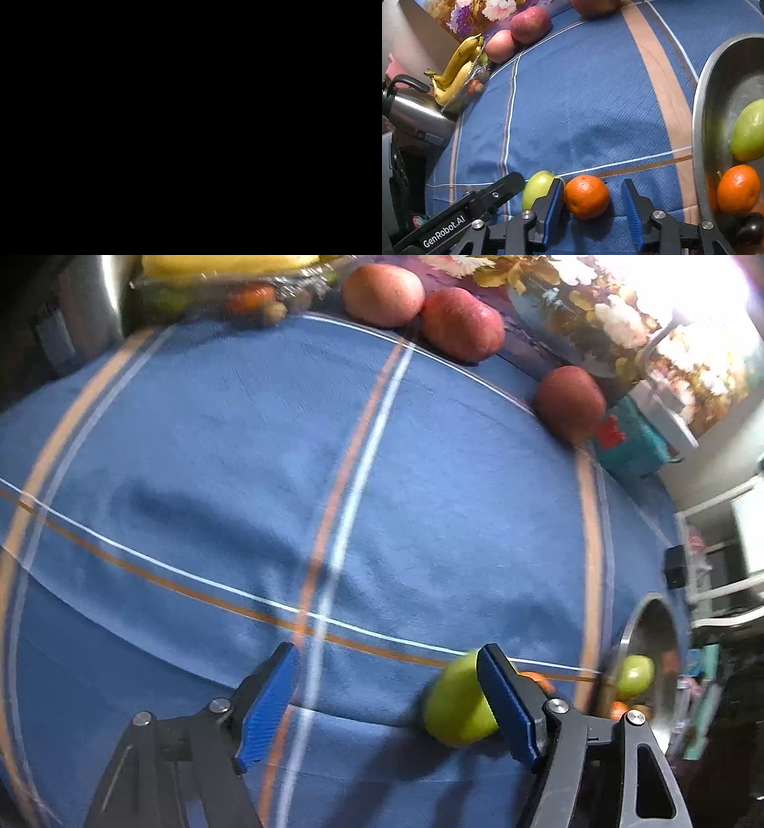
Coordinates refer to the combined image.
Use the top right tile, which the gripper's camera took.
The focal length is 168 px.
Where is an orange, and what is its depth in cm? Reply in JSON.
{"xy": [586, 195], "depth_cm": 11.5}
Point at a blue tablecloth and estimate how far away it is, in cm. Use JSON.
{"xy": [591, 88], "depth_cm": 17.2}
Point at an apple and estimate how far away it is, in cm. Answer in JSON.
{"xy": [536, 187], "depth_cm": 13.1}
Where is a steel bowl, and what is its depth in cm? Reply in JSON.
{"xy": [701, 105], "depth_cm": 9.4}
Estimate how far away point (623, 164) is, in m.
0.138
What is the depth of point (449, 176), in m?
0.290
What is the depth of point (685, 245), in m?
0.061
